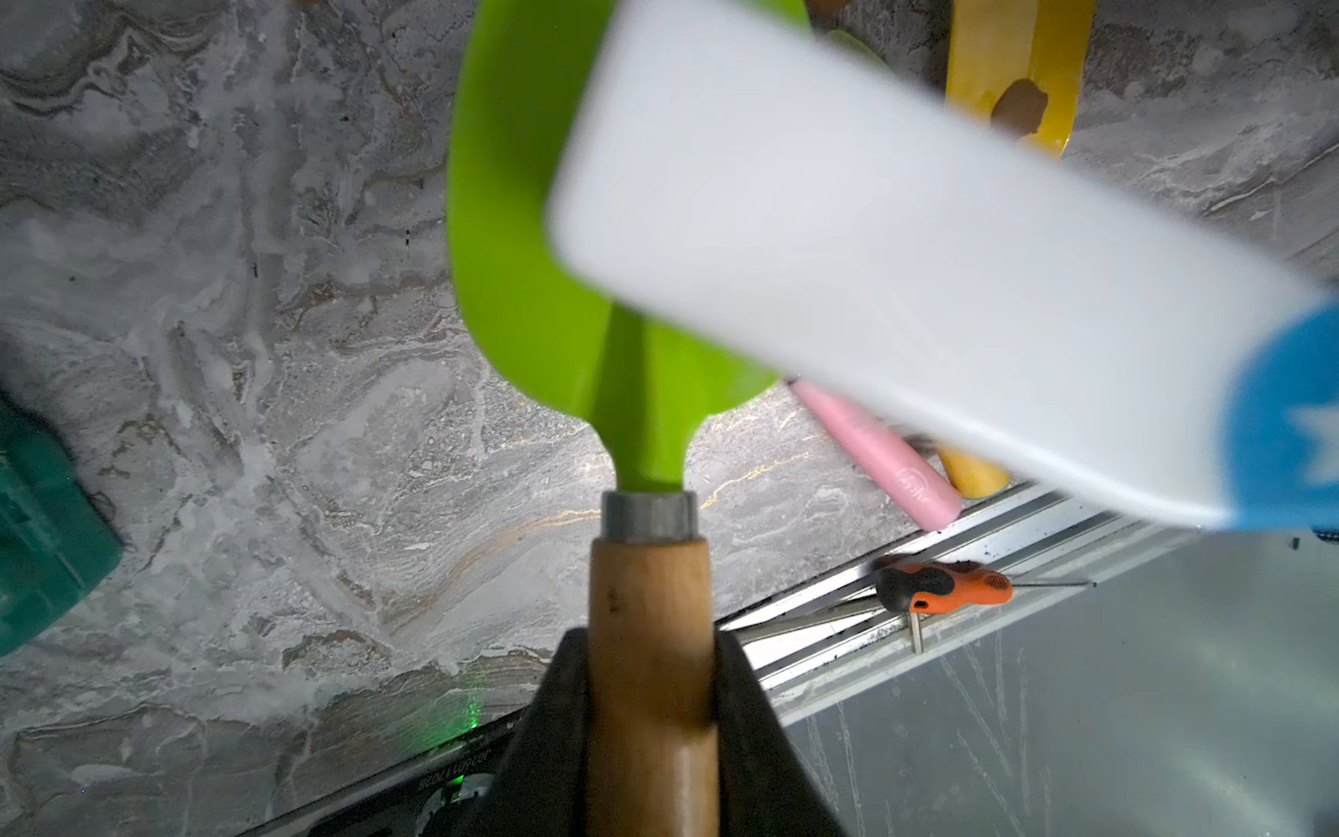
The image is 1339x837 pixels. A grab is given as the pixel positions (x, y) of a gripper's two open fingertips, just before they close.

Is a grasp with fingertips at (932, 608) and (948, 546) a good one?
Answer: Yes

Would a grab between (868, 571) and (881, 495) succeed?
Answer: No

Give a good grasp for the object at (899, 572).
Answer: [[904, 616], [939, 536]]

